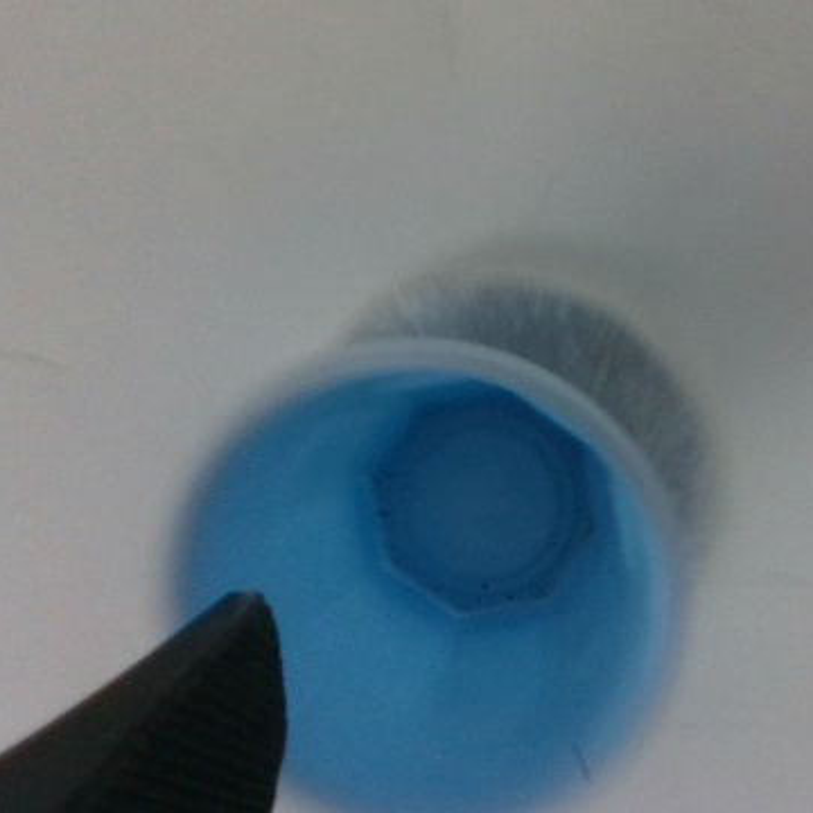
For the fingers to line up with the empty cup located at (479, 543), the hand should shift 0.017 meters to the left.
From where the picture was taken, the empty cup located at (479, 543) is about 0.211 meters away.
